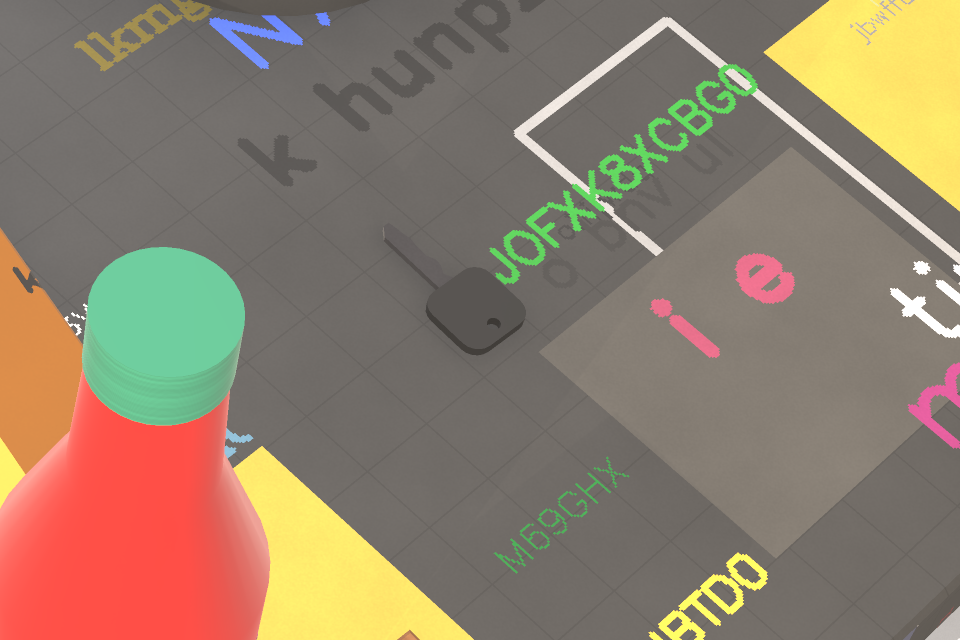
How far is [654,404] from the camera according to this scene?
35.80 inches

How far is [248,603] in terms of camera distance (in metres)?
0.687

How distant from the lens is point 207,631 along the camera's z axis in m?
0.679

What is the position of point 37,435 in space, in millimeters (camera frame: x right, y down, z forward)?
(-109, 28, 802)

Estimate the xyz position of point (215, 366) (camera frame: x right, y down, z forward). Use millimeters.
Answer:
(-50, 9, 616)

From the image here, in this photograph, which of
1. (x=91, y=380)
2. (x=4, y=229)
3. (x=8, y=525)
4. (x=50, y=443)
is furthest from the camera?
(x=4, y=229)

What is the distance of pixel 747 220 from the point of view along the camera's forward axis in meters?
0.952

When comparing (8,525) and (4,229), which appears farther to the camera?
(4,229)

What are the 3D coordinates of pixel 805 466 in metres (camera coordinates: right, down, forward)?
(0.090, 0.041, 0.906)

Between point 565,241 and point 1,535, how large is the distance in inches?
11.35

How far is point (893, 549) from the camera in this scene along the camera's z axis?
89.5 centimetres

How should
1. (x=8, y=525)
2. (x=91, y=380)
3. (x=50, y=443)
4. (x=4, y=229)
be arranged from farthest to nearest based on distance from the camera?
(x=4, y=229) → (x=50, y=443) → (x=8, y=525) → (x=91, y=380)

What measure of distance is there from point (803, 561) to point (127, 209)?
213mm

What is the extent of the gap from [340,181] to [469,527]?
0.388ft

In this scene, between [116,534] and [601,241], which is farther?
[601,241]

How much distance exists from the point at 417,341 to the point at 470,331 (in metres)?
0.015

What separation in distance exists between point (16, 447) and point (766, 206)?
26.0 cm

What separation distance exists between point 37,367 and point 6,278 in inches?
1.10

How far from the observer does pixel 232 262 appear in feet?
2.997

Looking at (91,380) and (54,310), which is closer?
(91,380)

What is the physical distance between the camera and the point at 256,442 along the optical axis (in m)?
0.881

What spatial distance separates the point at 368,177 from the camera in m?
0.938

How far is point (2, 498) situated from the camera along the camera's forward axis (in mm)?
790
